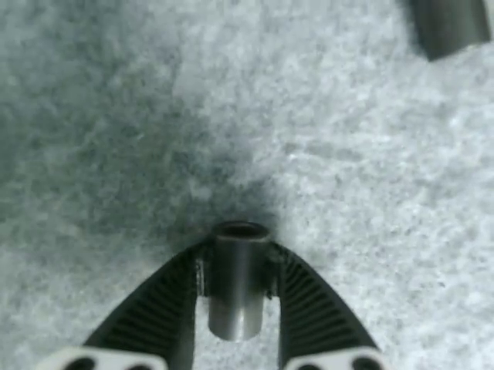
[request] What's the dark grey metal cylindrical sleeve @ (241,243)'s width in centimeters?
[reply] 1.7
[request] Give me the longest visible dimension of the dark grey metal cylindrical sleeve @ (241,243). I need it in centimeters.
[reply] 3.5
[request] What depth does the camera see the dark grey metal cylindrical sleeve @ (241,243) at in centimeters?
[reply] 10.0
